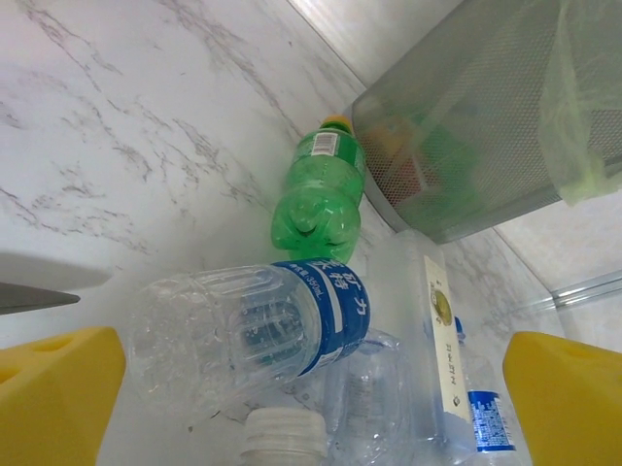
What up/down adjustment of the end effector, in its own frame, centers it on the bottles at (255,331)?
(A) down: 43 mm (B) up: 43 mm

A

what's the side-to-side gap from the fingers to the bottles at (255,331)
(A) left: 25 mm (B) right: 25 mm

A

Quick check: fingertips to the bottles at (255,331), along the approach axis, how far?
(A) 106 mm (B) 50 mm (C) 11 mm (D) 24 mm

B

